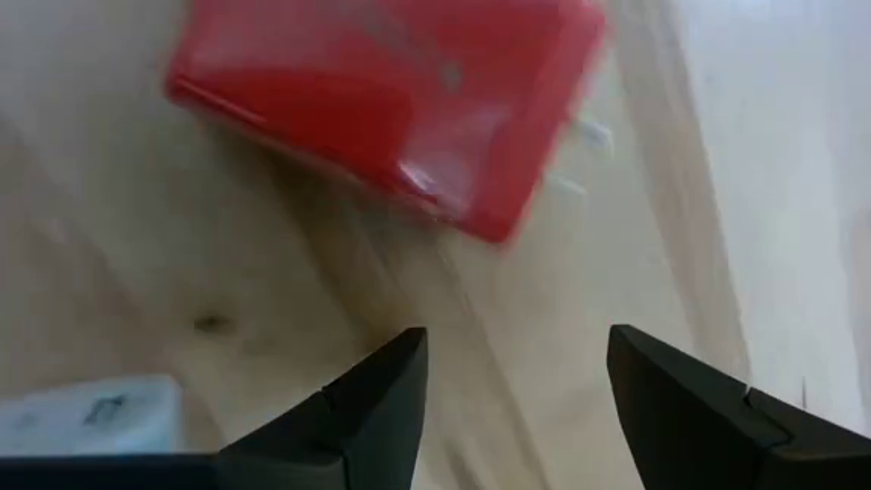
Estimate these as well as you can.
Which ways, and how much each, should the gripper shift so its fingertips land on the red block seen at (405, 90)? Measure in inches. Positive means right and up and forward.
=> -0.9, 2.2, -0.8
